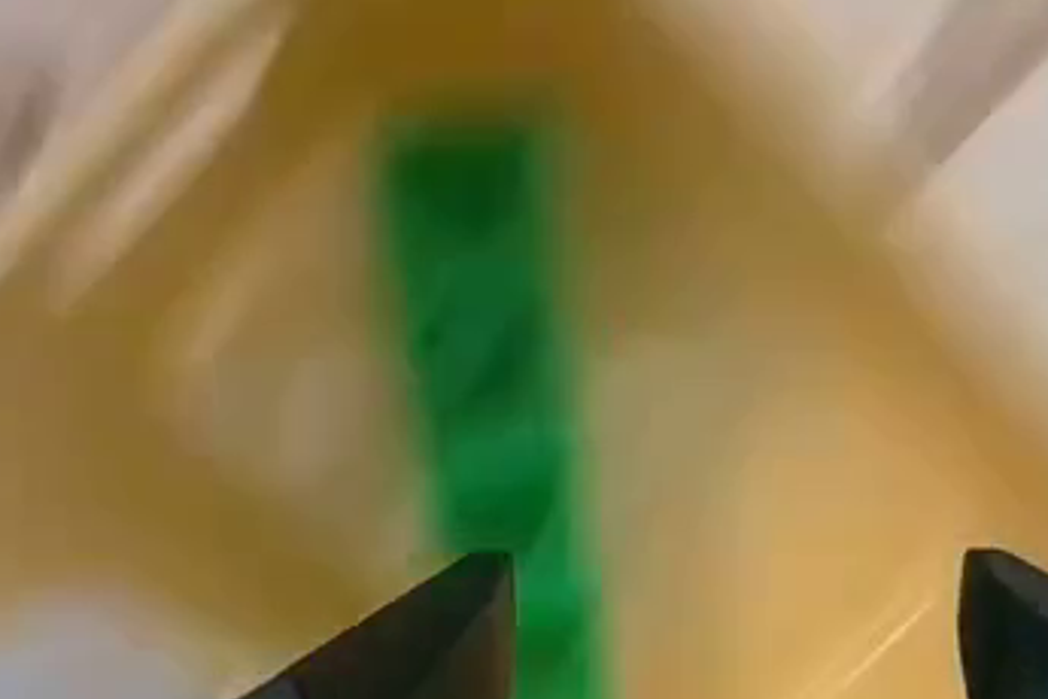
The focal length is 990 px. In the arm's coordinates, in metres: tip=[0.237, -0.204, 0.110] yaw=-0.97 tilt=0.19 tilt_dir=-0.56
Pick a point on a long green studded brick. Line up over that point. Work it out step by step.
Long green studded brick: pixel (490, 405)
Spot straight below the gripper: (608, 366)
Error right in the picture ~ -0.027 m
Error up in the picture ~ -0.003 m
Picture right, in the arm's axes = (cos(yaw), sin(yaw)) = (cos(-0.97), sin(-0.97)) = (0.565, -0.825)
Picture up, in the arm's axes = (-sin(yaw), cos(yaw)) = (0.825, 0.565)
Move = error right * picture right + error up * picture up = -0.027 * (0.565, -0.825) + (-0.003) * (0.825, 0.565) = (-0.018, 0.021) m
Target = tip + move = (0.237, -0.204) + (-0.018, 0.021) = (0.219, -0.183) m
Distance to move = sqrt((-0.018)**2 + 0.021**2) = 0.028 m
Lined up before moving (within 0.02 m)? 0.028 >= 0.02, so no
